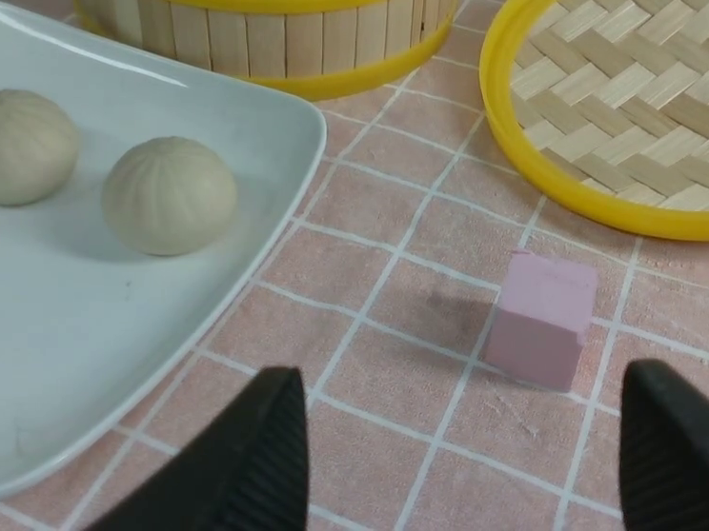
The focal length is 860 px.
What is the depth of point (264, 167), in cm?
40.1
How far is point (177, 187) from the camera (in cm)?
33.9
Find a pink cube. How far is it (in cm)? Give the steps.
Pixel: (546, 301)
Endpoints: (526, 379), (557, 260)
Span in the image = sqrt((557 - 526)**2 + (379 - 260)**2) = 123 px
Actual span ~ 4.7 cm
Depth = focal length * actual span / span in the image = 860 * 4.7 / 123 = 32.9 cm
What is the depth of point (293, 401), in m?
0.106
